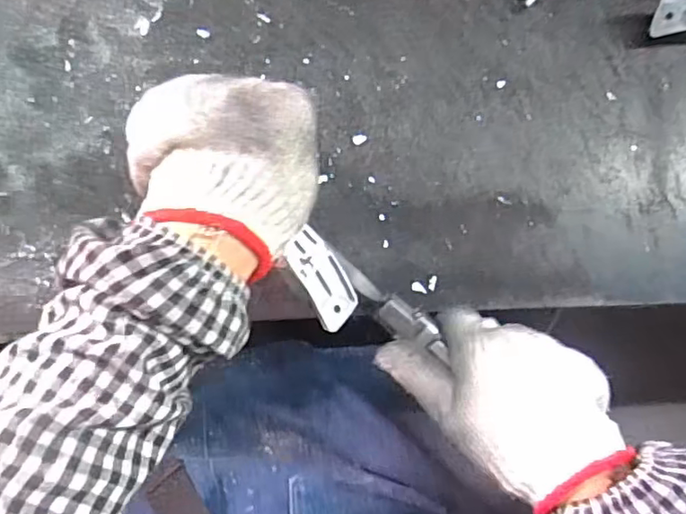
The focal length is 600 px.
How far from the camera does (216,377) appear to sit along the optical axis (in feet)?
1.533

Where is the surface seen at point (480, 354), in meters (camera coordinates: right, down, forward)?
(0.081, 0.059, 0.360)

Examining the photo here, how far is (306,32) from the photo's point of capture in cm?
43.6

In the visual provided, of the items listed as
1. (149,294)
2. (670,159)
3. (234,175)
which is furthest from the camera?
(670,159)

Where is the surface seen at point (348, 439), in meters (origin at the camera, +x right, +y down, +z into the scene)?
(0.004, 0.137, 0.443)

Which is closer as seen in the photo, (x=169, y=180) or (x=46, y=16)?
(x=169, y=180)

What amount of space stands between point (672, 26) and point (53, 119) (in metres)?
0.435

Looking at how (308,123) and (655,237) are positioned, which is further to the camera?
(655,237)

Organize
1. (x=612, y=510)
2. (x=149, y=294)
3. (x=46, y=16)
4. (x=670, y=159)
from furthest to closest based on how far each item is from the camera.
(x=670, y=159) → (x=46, y=16) → (x=612, y=510) → (x=149, y=294)

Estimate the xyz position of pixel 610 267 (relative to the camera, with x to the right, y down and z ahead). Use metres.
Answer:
(0.191, 0.009, 0.447)

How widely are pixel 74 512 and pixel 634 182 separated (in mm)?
419

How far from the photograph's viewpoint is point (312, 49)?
43.6 cm

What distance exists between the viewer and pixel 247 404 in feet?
1.508

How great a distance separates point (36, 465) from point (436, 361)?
0.241 metres

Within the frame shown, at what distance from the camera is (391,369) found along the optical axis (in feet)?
1.274

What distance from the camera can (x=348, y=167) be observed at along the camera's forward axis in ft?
1.418

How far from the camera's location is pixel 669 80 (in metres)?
0.461

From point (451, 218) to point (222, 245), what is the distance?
8.27 inches

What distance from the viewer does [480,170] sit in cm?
44.4

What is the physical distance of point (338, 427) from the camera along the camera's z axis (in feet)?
1.474

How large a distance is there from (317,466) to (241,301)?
0.675ft

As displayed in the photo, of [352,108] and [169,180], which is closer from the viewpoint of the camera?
[169,180]

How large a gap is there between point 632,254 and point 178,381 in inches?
13.34
